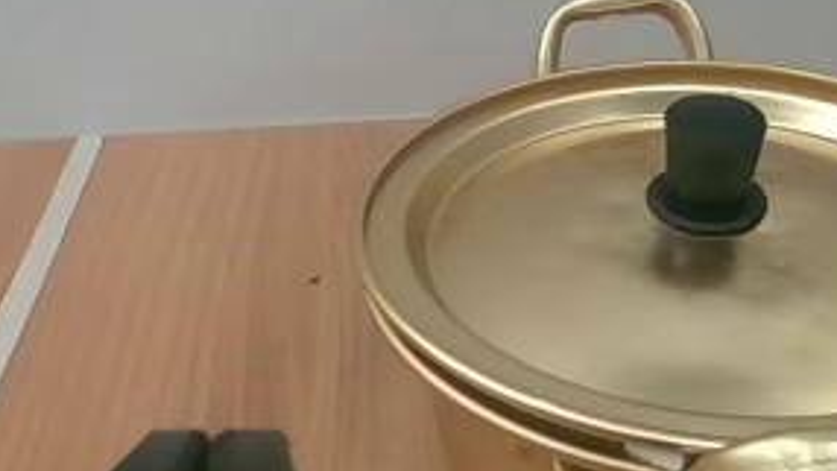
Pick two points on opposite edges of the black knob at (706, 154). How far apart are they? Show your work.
True span ~ 3.3 cm
Edge pixels: (706, 95), (706, 235)
Span in the image = 235 - 95 = 140 px
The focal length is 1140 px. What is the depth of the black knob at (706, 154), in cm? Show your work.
Distance = focal length * true span / span in the image = 1140 * 3.3 / 140 = 26.9 cm
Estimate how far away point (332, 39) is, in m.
0.478
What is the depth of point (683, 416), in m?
0.213
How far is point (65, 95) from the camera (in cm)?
49.9
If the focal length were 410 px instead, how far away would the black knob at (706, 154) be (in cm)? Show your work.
Distance = focal length * true span / span in the image = 410 * 3.3 / 140 = 9.7 cm
